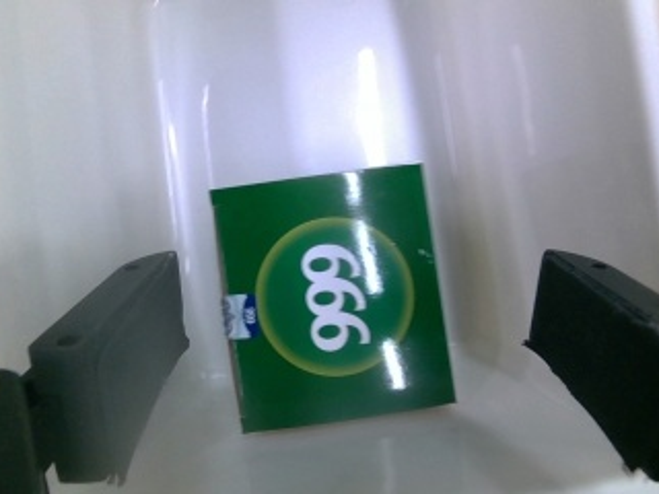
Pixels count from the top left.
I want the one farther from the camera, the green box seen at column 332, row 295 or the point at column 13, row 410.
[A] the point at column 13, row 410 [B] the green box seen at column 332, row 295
B
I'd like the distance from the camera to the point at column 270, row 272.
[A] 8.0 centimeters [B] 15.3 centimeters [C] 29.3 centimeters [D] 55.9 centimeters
B
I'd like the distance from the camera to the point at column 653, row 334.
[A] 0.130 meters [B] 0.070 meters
B
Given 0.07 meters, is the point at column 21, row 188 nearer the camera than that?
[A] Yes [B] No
B
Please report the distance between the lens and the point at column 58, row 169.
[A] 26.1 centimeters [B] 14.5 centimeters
B
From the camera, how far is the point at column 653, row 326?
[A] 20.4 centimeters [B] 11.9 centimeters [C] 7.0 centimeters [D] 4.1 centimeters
C
